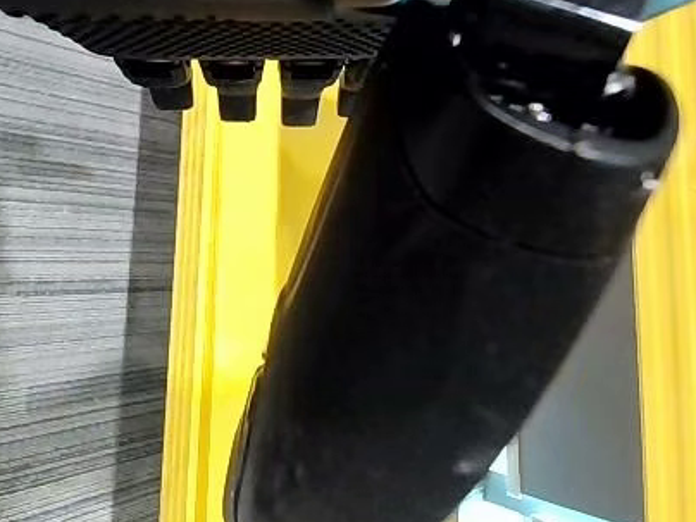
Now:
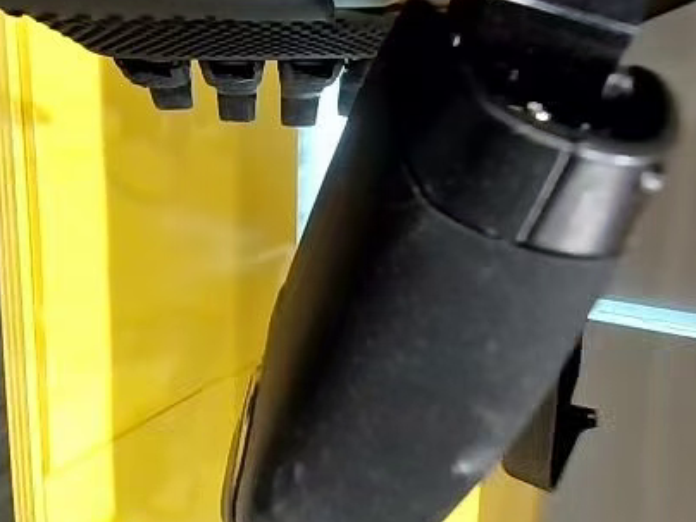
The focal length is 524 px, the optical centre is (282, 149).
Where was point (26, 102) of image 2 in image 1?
[201, 368]
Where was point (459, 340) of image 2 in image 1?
on the gripper
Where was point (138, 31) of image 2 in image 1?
on the gripper
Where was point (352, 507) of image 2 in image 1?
moved
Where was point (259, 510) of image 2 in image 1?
on the gripper
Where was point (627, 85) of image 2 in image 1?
on the gripper
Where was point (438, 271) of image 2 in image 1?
on the gripper
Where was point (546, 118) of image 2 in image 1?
on the gripper
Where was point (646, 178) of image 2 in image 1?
on the gripper
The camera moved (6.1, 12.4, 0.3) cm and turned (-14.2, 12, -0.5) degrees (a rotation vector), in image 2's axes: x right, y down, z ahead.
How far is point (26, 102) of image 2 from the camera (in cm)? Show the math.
In image 1: (201, 368)
Lens distortion: small
With the camera's turn undone = (201, 368) rotated by (14.2, -12, 0.5) degrees = (91, 233)
Parallax in y = 233 − 102 = 131 px
Pixels from centre = 233 − 149 = 84 px
Depth = (focal length × move down − pixels from centre × move ahead) ÷ parallax = (524 × 12.4 − 84 × 0.3) ÷ 131 = (6497.6 − 25.2) ÷ 131 = 6472.4 ÷ 131 = 49.4 cm
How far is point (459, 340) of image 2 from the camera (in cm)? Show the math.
In image 1: it moves with the camera, so can't triangulate
Depth ≈ 7.1 cm
